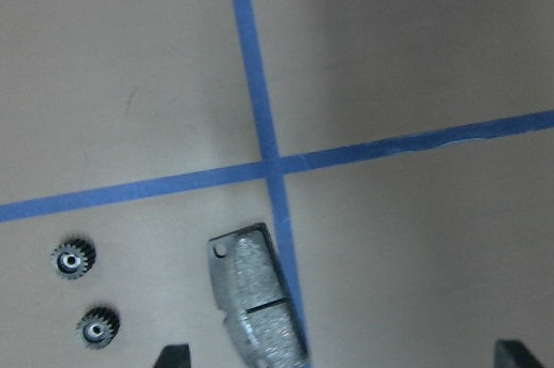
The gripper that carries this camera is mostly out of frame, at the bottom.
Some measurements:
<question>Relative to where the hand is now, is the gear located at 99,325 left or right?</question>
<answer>From what I can see, left.</answer>
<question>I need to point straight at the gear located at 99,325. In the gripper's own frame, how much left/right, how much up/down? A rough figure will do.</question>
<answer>The gripper should go 13 centimeters left and 4 centimeters down.</answer>
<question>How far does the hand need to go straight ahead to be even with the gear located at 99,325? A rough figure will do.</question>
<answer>The gear located at 99,325 is 12 centimeters ahead.</answer>
